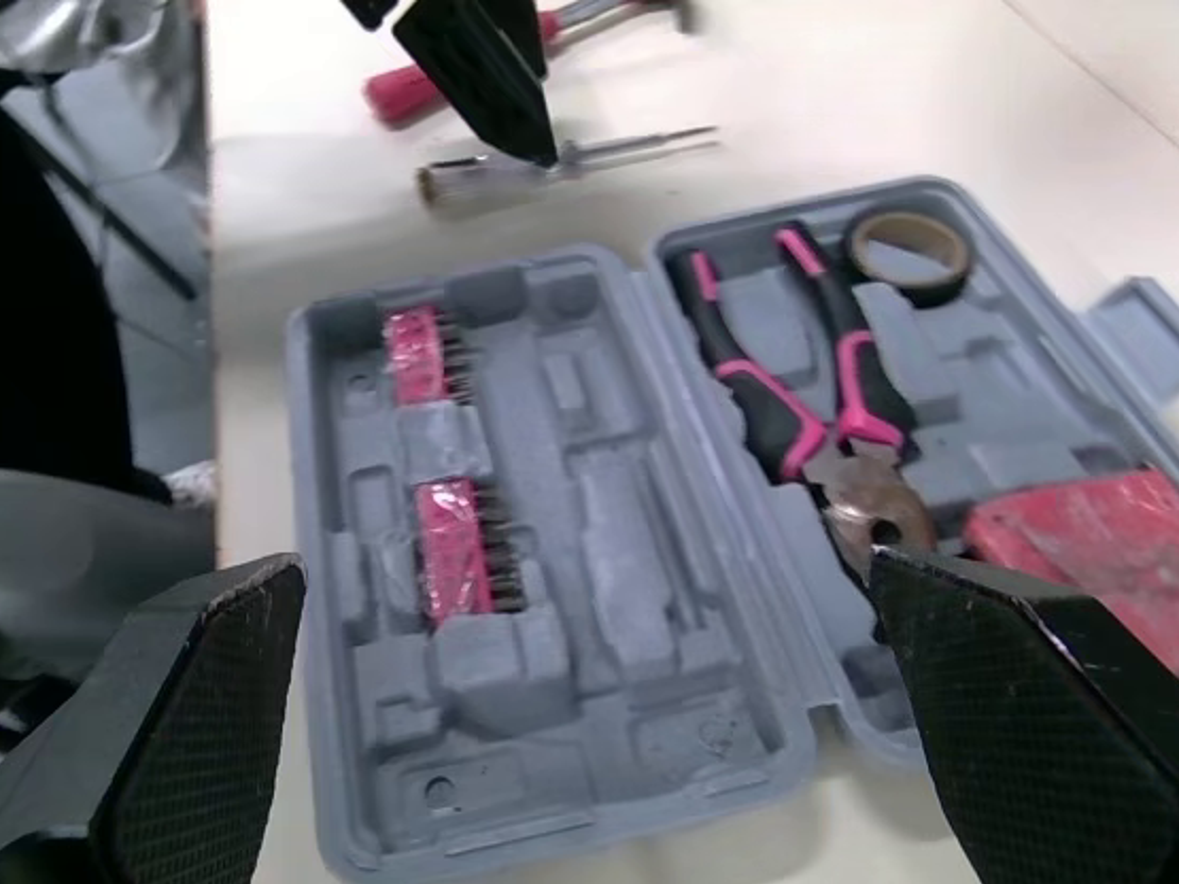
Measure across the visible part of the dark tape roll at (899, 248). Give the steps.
Real size ≈ 4.4 cm
Edge pixels: (848, 225), (966, 279)
Size in pixels = √((966 - 848)² + (279 - 225)²) = 130 px
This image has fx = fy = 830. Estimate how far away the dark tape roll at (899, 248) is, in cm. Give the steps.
Distance = focal length × real size / size in pixels = 830 × 4.4 / 130 = 28.1 cm
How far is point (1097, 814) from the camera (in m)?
0.063
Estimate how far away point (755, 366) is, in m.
0.260
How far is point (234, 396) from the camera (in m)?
0.299
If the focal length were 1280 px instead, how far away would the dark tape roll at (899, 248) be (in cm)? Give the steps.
Distance = focal length × real size / size in pixels = 1280 × 4.4 / 130 = 43.3 cm
